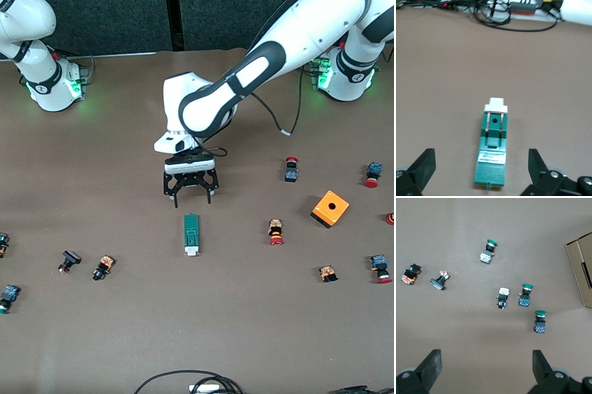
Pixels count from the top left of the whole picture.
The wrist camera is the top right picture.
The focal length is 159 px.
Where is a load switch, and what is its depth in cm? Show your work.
Position in the image: (493, 157)
Edges: (479, 142), (506, 144)
Apparent size = sqrt((506 - 479)^2 + (144 - 142)^2) = 27 px
Actual size ≈ 4.3 cm
Distance from the camera = focal length * actual size / apparent size = 159 * 4.3 / 27 = 25.3 cm
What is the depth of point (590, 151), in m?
0.280
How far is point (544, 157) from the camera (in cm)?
27.1
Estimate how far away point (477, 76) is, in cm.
37.3
